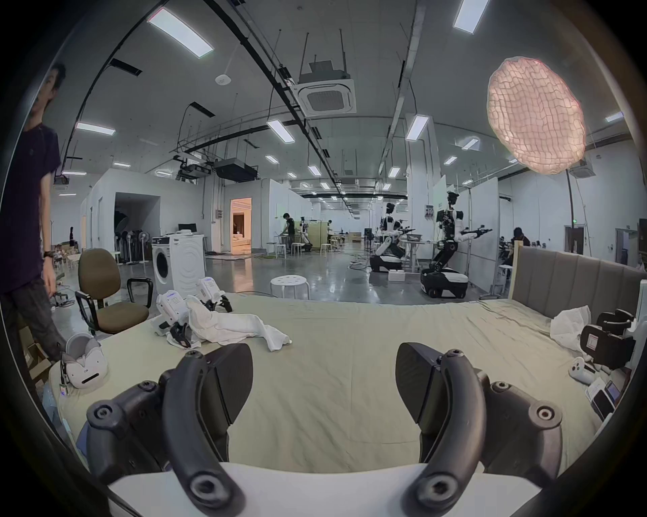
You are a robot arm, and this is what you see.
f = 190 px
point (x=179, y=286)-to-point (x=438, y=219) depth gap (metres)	0.54
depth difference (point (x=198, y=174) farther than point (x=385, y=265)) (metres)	2.00
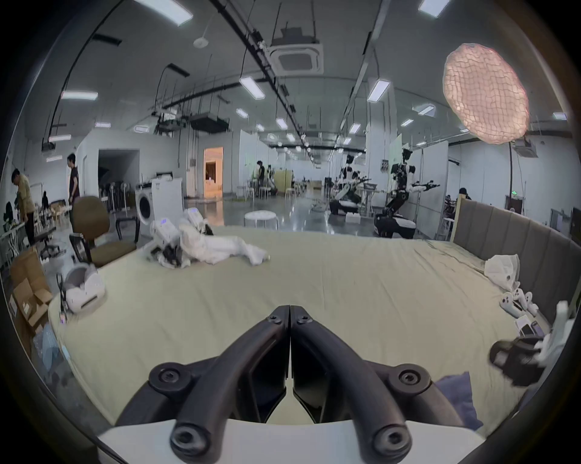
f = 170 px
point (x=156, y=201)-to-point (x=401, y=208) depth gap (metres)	1.85
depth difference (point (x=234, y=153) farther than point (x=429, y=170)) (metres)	3.89
